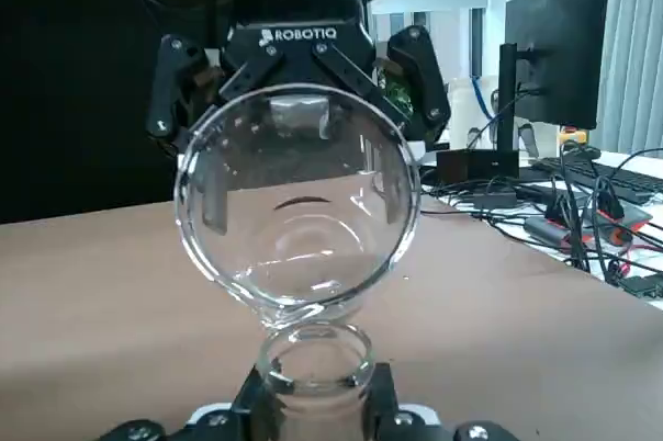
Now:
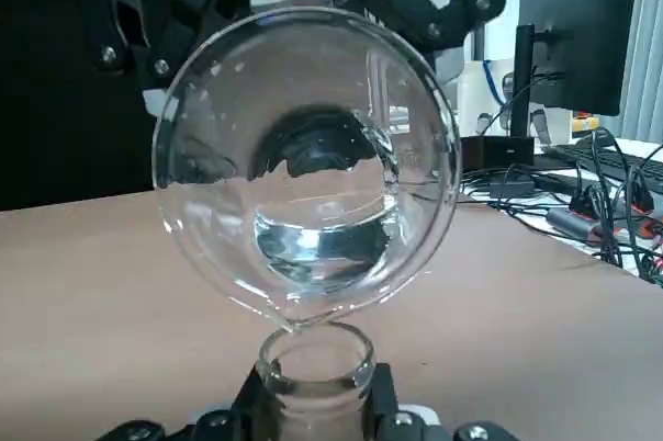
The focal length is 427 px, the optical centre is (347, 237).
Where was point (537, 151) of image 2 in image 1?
[523, 164]
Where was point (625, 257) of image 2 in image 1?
[592, 262]
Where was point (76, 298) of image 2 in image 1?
[75, 303]
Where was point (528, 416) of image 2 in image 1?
[485, 404]
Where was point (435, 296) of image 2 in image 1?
[411, 299]
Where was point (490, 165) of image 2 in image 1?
[474, 177]
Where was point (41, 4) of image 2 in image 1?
[48, 27]
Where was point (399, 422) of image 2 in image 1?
on the gripper
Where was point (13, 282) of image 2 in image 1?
[16, 289]
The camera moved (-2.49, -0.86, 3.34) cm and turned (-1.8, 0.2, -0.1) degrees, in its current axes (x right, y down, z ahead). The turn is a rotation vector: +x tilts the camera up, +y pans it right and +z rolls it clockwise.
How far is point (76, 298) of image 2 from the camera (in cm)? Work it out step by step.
Same point in image 1: (75, 303)
Lens distortion: small
Corrected for the turn = (75, 303) rotated by (1.8, -0.2, 0.1) degrees = (74, 289)
Shift in y = 289 - 298 = -9 px, too small to triangulate
Estimated depth: about 56.9 cm
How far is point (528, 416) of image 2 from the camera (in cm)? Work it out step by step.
Same point in image 1: (485, 404)
Lens distortion: small
Corrected for the turn = (485, 404) rotated by (1.8, -0.2, 0.1) degrees = (481, 389)
Shift in x = 481 - 528 = -47 px
Pixels from centre = 481 - 347 = 134 px
Depth = (focal length * move right - pixels from centre * move ahead) / shift = (427 * (-2.49) - 134 * 3.34) / (-47) = (-1063.23 - 447.56) / (-47) = -1510.79 / (-47) = 32.1 cm
